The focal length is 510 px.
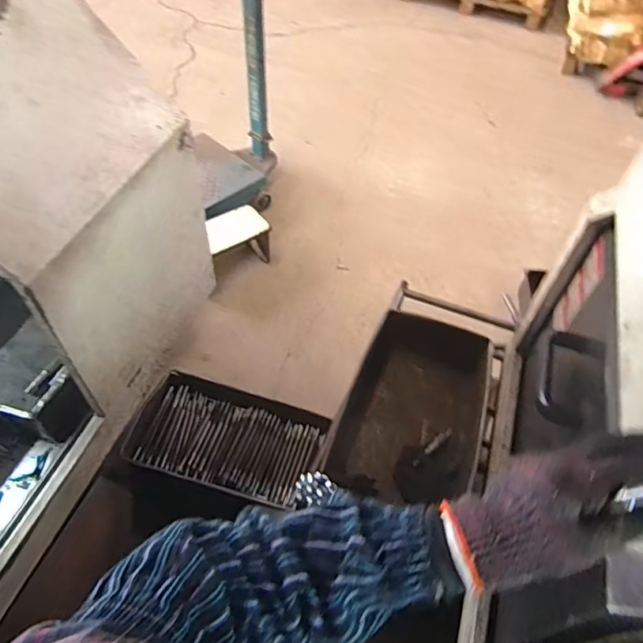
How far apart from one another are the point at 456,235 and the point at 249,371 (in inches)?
50.28

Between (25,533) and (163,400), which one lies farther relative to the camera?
(163,400)

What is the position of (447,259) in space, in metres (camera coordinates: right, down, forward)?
(0.615, -0.304, 2.444)

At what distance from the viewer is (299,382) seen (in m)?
1.96

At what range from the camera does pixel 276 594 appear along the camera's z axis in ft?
1.13

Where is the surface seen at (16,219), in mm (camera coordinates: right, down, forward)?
(-373, -126, 633)

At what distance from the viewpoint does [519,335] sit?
39.47 inches

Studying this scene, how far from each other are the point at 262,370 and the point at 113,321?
3.839 ft

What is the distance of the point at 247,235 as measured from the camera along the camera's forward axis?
7.174 feet

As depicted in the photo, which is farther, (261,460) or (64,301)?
(261,460)

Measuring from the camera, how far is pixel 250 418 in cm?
172.4

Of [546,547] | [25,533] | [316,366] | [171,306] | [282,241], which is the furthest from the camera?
[282,241]

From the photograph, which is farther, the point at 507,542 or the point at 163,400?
the point at 163,400

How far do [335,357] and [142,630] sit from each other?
174.7 cm

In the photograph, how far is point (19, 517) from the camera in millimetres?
839

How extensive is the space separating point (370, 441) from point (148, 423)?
87.5 cm

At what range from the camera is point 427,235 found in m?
2.57

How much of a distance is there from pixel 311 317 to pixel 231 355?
1.247ft

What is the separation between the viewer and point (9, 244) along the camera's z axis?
615 millimetres

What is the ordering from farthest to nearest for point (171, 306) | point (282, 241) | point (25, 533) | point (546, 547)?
point (282, 241) > point (171, 306) > point (25, 533) > point (546, 547)

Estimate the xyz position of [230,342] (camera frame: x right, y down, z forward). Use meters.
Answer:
(-0.369, 0.083, 2.082)

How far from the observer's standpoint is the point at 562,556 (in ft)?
1.05

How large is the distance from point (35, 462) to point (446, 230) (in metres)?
2.12
